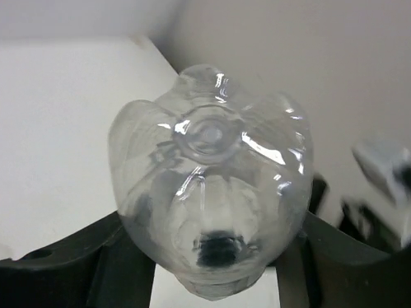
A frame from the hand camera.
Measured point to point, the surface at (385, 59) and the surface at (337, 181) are 0.28 m apart.
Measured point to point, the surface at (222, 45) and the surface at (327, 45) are 0.26 m apart.
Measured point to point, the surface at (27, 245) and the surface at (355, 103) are 0.61 m apart.
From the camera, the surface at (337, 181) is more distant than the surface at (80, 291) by 0.64 m.
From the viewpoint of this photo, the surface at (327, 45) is 0.62 m away.
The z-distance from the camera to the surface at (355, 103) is 0.63 m.
